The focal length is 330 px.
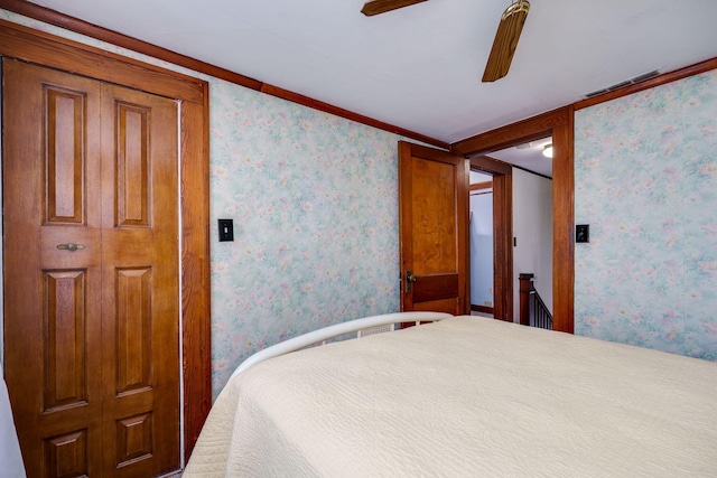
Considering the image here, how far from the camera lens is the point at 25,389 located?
1.35 m

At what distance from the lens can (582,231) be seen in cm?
224

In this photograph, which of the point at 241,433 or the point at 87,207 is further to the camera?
the point at 87,207

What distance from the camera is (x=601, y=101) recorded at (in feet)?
7.10

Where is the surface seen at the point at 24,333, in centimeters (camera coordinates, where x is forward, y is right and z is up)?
(135, -138, -39)

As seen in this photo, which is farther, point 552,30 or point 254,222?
point 254,222

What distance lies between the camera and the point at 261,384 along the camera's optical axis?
979 mm

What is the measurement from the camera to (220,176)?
1.84 m

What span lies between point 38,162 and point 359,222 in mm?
1764

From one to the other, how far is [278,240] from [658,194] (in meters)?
2.30

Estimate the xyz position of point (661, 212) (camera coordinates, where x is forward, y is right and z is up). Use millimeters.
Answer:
(1931, 1781, 158)

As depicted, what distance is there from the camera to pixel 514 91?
2.11 meters

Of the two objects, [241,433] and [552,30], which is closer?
[241,433]

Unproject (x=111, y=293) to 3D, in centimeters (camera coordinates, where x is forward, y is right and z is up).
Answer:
(154, -115, -26)

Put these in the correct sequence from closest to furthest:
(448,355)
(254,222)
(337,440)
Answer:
(337,440) < (448,355) < (254,222)

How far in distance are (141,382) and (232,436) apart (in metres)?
0.98

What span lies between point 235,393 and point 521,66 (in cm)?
209

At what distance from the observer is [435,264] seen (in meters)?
2.89

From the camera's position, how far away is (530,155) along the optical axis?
366cm

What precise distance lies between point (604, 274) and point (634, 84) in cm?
119

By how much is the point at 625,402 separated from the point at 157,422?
1.94 meters

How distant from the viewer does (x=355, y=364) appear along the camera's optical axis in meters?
1.12

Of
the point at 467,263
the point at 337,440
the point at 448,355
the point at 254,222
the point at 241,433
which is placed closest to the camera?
the point at 337,440
